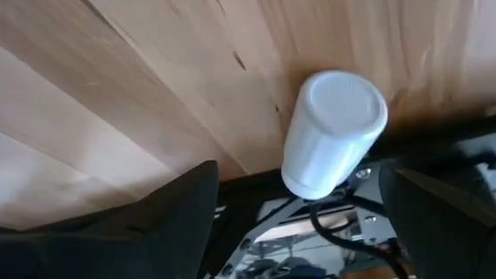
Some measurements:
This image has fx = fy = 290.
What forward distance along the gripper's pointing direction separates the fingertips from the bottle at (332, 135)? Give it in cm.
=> ~2 cm.
